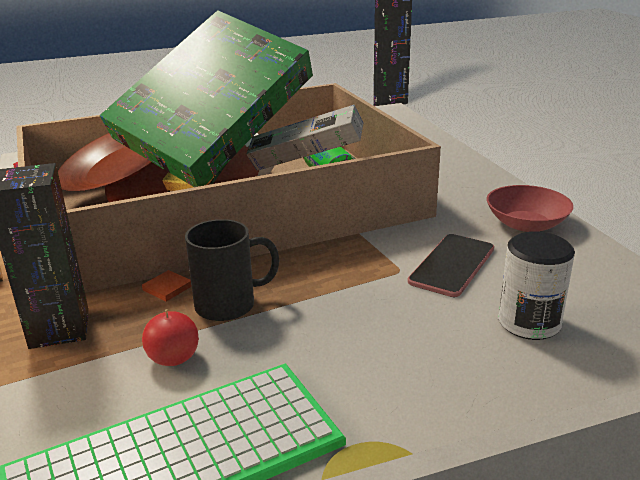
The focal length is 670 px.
In the depth comparison of the mug @ <224, 268> and the phone @ <451, 265>, the closer one is the mug.
In this image, the depth of the spot at <318, 49> is roughly 505 cm.
The 3D distance between the phone @ <451, 265> and the can @ <535, 284> comes to 19 cm.
